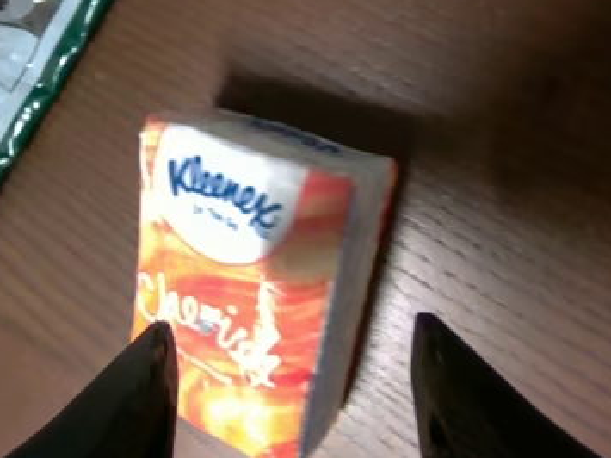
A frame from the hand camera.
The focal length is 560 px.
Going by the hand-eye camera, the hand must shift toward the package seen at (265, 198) up.
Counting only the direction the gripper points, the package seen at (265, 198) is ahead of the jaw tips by 0.9 inches.
